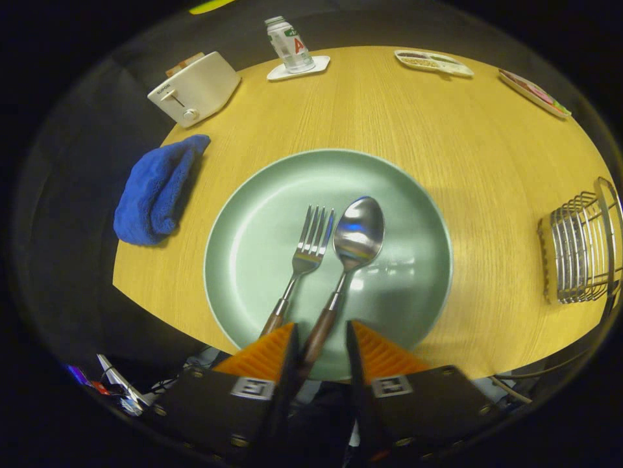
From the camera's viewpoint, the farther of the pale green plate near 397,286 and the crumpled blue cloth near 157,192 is the crumpled blue cloth.
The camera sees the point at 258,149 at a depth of 0.290 m.
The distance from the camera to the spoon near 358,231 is 0.168 m.
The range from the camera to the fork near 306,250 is 0.193 m.
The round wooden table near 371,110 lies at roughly 0.255 m from the camera.
